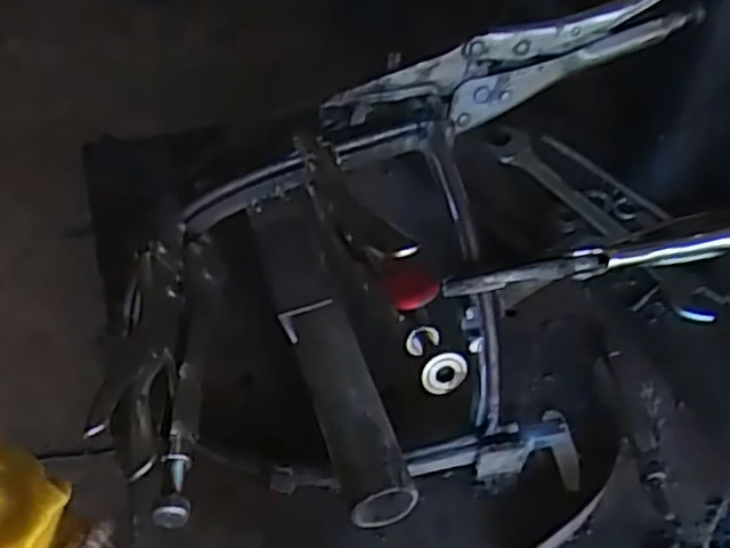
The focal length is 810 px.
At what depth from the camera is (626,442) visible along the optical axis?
16.97 inches

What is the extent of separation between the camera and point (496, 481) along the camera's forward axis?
0.413 metres

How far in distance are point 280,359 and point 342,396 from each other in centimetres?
6.8

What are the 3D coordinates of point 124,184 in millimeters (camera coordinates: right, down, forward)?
(-166, -62, 565)

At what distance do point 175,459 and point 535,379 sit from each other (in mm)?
233

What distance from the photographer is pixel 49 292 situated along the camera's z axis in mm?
1546

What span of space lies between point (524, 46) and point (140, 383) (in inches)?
10.05

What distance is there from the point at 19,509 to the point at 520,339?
29.9cm

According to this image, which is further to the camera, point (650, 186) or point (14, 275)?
point (14, 275)

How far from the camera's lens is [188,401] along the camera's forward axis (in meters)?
0.321

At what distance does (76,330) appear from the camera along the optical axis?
5.024ft

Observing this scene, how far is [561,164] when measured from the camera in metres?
0.605

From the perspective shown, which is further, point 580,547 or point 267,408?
point 267,408

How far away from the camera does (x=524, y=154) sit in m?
0.600

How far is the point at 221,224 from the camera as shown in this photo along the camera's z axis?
0.410 m

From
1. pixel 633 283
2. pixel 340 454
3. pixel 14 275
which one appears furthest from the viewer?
pixel 14 275

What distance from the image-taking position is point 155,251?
364 mm

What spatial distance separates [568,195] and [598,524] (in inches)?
9.99

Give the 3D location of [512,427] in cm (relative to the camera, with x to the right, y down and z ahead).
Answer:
(7.3, 7.5, 40.0)

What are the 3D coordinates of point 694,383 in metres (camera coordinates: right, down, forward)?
(0.196, 0.065, 0.482)

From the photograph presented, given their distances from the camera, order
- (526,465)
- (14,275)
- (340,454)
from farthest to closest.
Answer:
(14,275) > (526,465) > (340,454)

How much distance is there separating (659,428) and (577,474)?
0.198 ft

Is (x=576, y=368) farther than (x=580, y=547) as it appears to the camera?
Yes
